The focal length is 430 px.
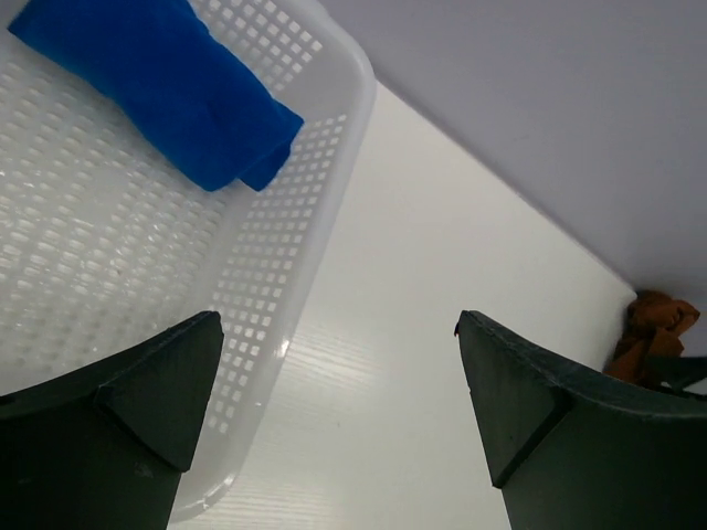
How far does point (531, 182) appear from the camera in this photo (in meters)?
0.586

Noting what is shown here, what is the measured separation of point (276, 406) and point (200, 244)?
0.520 ft

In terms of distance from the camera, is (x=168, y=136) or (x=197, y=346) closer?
(x=197, y=346)

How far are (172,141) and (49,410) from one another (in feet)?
0.945

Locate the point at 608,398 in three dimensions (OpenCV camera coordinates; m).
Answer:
(0.043, 0.022, 0.073)

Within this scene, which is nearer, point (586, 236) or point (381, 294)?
point (381, 294)

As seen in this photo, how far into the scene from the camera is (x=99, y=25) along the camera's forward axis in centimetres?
28.0

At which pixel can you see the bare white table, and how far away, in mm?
[421, 364], 491 mm

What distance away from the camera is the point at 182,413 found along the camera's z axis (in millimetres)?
117

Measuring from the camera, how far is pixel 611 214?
60.9 cm

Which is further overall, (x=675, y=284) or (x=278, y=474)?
(x=675, y=284)

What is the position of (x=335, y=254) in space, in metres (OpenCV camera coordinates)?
(-0.021, -0.017, 0.433)

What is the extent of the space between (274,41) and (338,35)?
0.174ft

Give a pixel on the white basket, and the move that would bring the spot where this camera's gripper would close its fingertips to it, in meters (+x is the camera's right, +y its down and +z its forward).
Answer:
(315, 211), offset (-0.024, -0.059, 0.161)

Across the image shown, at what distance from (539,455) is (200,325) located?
9.7cm

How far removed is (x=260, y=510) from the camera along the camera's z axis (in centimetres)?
37.5

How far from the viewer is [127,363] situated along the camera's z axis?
0.314 feet

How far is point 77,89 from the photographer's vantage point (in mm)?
310

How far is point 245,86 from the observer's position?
1.043 feet
